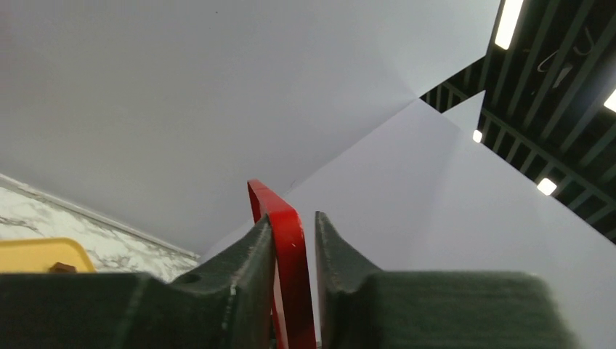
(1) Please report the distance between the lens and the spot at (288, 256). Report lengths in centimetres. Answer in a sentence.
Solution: The camera is separated from the spot at (288, 256) by 11.9 centimeters.
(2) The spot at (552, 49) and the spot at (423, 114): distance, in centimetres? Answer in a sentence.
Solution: The distance of the spot at (552, 49) from the spot at (423, 114) is about 153.0 centimeters.
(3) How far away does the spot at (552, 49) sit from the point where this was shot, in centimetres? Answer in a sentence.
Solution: Judging by eye, the spot at (552, 49) is 190.8 centimeters from the camera.
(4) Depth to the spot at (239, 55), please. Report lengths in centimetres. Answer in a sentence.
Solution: The range from the camera to the spot at (239, 55) is 64.5 centimeters.
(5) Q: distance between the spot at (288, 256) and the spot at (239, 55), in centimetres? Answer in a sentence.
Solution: The spot at (239, 55) lies at a distance from the spot at (288, 256) of about 61.2 centimeters.
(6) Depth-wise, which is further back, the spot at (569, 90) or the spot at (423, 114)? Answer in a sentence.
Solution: Of the spot at (569, 90) and the spot at (423, 114), the one sitting further away is the spot at (569, 90).
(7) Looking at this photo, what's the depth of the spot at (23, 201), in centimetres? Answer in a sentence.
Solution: The spot at (23, 201) has a depth from the camera of 57.4 centimeters.
